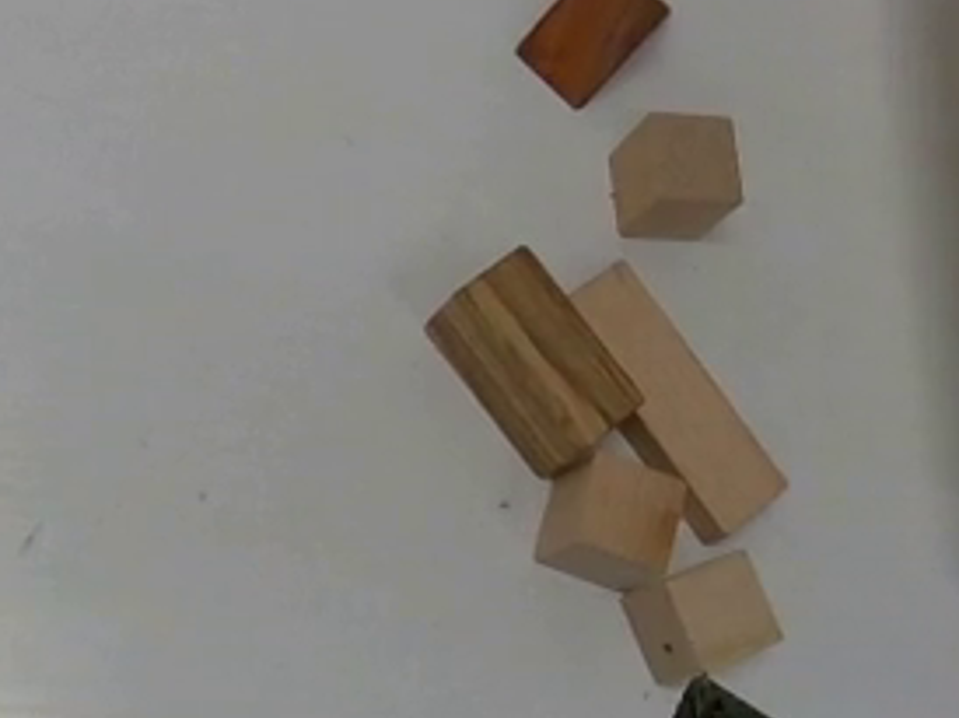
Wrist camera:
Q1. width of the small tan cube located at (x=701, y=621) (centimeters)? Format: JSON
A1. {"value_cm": 3.8}

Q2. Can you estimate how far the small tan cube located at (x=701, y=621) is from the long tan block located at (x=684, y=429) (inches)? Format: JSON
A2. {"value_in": 2.5}

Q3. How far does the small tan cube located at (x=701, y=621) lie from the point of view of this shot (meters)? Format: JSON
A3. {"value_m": 0.396}

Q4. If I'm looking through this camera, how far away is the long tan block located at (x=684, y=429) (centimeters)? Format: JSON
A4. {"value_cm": 42.5}

